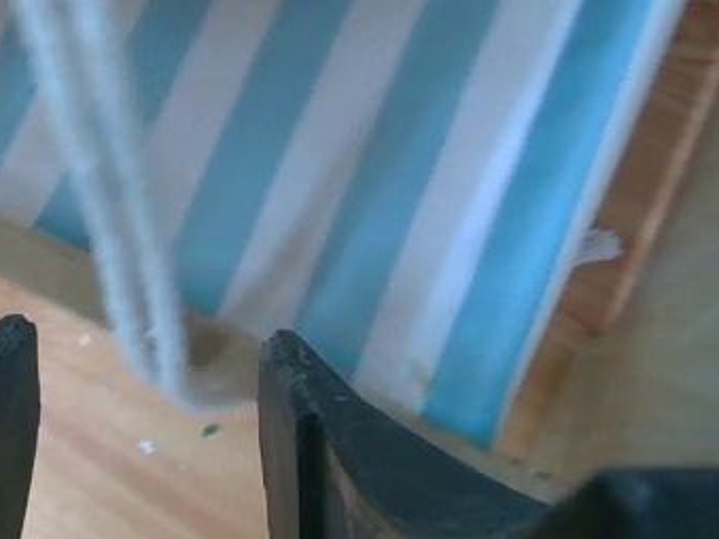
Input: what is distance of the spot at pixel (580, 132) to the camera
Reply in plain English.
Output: Somewhere near 0.244 m.
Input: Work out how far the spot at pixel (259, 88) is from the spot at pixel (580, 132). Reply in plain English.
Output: That's roughly 0.086 m.
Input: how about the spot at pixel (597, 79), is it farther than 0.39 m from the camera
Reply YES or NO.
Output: NO.
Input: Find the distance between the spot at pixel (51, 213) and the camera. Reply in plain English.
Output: The depth is 0.249 m.
